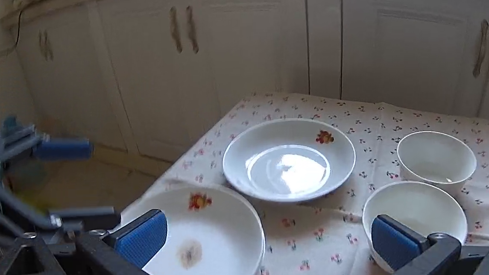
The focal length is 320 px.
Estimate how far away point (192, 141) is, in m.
1.130
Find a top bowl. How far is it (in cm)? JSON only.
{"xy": [436, 159], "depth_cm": 40.4}
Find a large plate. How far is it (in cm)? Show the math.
Pixel: (279, 161)
Endpoints: (223, 160), (355, 160)
Size in the image = 355 - 223 = 132 px
Real size ≈ 18.0 cm
Depth = focal length × real size / size in the image = 320 × 18.0 / 132 = 43.6 cm
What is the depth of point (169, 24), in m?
0.887
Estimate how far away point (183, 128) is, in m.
1.112
